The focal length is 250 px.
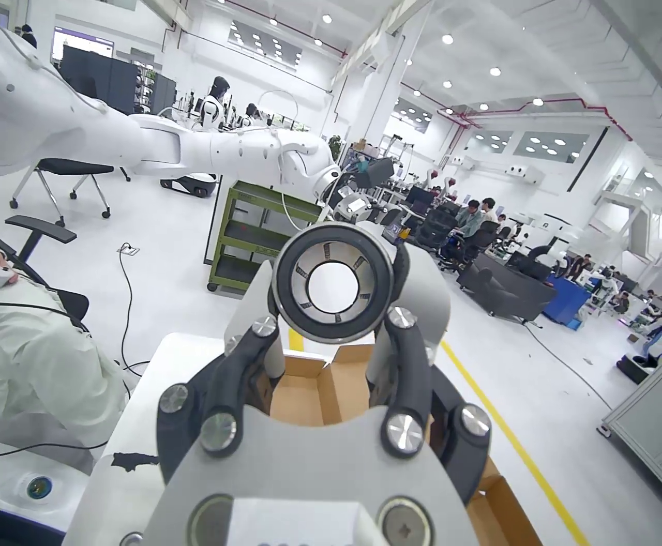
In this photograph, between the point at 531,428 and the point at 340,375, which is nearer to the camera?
the point at 340,375

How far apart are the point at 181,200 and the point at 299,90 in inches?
184.30

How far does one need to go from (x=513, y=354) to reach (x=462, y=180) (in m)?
4.94

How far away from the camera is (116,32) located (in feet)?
15.23

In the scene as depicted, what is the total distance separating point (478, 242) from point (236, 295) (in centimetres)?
328.7

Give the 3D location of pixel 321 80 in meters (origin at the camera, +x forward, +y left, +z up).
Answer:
(5.864, 0.062, 4.347)

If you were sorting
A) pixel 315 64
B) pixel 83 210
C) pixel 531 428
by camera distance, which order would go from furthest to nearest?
pixel 315 64, pixel 83 210, pixel 531 428

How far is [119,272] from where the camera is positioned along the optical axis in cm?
155.8

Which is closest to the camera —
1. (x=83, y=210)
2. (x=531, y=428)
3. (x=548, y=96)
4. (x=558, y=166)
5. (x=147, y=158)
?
(x=147, y=158)

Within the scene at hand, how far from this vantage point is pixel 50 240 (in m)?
1.55

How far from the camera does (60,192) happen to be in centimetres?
205.3

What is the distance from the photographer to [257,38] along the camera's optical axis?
18.240ft

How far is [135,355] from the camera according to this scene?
1.14m

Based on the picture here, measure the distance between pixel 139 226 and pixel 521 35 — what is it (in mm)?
5095

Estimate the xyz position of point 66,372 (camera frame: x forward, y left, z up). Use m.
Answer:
(0.516, 0.583, -0.255)

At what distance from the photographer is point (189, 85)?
5634mm

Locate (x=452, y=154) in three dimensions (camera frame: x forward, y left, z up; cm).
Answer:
(599.4, -317.5, 260.7)

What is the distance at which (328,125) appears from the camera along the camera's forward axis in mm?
5931

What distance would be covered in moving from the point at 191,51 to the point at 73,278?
662.4 cm

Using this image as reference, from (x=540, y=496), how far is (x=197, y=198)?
3875 mm

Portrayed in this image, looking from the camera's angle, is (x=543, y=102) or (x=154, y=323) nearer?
(x=154, y=323)

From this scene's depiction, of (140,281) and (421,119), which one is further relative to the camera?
(421,119)

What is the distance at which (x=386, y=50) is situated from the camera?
3940 mm
